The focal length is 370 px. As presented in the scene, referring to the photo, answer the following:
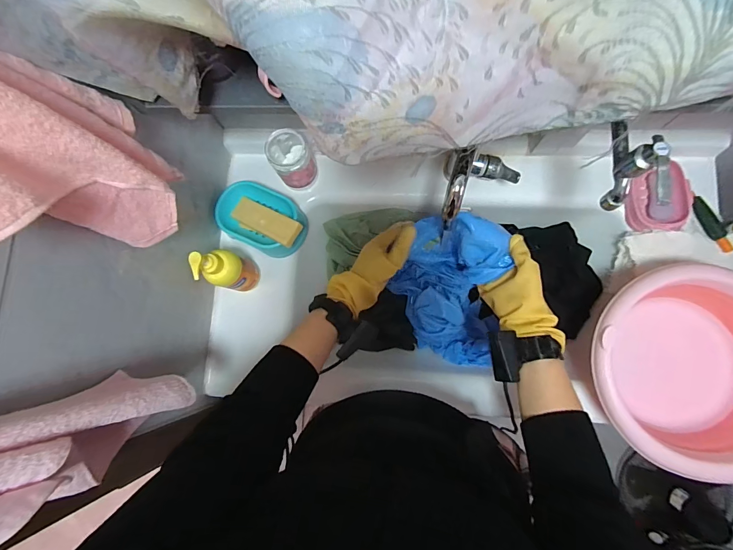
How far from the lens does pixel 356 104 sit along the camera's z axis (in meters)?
0.270

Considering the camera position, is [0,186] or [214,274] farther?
[214,274]

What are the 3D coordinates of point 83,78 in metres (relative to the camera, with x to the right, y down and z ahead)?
(-0.284, -0.197, 0.371)

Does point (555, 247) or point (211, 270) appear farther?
point (555, 247)

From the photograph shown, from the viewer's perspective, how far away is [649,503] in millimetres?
1211

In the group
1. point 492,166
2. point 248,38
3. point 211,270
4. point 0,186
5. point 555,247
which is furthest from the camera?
point 555,247

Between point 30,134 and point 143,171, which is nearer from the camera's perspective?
point 30,134

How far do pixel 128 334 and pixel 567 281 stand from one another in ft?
2.482

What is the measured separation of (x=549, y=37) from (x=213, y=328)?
67.9 centimetres

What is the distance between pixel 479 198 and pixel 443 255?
0.172 meters

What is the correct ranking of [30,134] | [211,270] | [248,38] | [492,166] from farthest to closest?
[492,166], [211,270], [30,134], [248,38]

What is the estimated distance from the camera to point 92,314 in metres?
0.451

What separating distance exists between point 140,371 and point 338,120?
1.582 ft

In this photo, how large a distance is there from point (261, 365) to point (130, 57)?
350mm

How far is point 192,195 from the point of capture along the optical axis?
638mm

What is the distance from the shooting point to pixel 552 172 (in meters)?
0.688

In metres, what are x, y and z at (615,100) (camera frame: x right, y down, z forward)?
(0.207, -0.145, 0.307)

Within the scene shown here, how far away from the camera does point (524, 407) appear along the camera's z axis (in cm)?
49.2

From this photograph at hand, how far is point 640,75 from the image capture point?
0.911 feet

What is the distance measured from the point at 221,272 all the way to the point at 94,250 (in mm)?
187

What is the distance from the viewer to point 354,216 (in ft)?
2.574

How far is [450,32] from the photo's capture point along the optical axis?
0.825ft

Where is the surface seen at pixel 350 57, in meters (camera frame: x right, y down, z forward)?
(-0.010, -0.138, 0.235)
